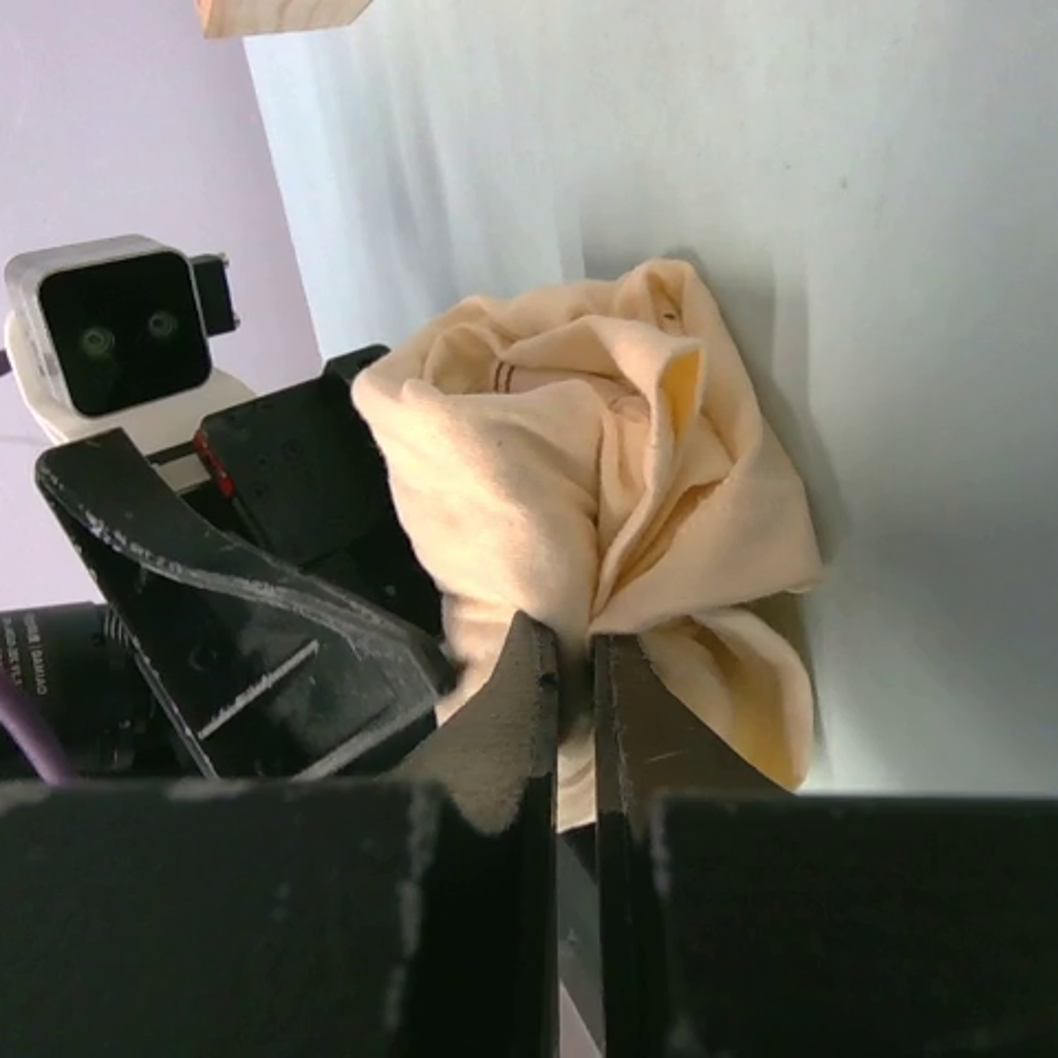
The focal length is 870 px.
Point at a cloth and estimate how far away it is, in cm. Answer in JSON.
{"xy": [591, 479], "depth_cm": 13.4}
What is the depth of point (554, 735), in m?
0.093
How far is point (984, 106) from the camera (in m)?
0.092
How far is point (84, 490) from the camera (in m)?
0.189
